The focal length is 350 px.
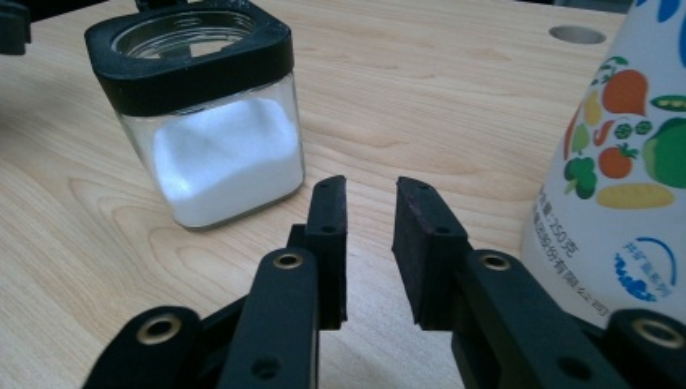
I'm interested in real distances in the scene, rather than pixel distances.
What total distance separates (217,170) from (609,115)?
14.7 centimetres

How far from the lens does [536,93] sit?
10.24 inches

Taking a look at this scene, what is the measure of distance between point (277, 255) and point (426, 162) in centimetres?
15.1

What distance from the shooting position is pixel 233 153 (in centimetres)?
15.4

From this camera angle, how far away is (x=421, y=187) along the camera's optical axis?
0.314 feet

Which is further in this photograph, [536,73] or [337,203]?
[536,73]

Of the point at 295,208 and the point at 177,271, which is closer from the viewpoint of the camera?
the point at 177,271

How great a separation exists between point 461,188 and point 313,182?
0.266 ft

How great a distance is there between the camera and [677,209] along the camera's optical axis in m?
0.095

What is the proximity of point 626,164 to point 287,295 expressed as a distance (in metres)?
0.110

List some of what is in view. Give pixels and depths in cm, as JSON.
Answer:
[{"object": "pouch", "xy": [623, 162], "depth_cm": 10.7}, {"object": "jar", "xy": [204, 122], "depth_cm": 13.6}]

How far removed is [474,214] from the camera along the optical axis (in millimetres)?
175

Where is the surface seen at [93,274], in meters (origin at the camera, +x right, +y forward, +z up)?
(-0.111, 0.156, -0.036)

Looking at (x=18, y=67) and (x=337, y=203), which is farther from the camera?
(x=18, y=67)

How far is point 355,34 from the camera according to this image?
0.352m

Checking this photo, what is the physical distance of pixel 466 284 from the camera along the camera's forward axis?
69 mm

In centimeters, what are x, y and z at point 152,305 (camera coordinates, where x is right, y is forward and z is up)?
(-7.8, 14.4, -4.6)

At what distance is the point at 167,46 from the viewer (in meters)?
0.162
